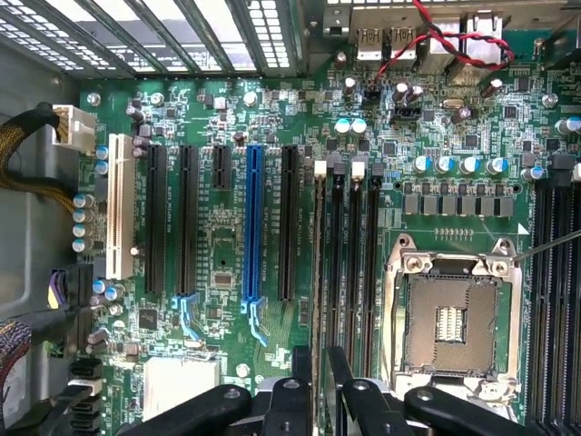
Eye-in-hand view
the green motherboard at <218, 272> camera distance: 220 mm
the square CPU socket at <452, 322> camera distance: 206 mm
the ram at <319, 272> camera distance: 211 mm
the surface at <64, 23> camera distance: 160 mm
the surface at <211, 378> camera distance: 215 mm
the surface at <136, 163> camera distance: 222 mm
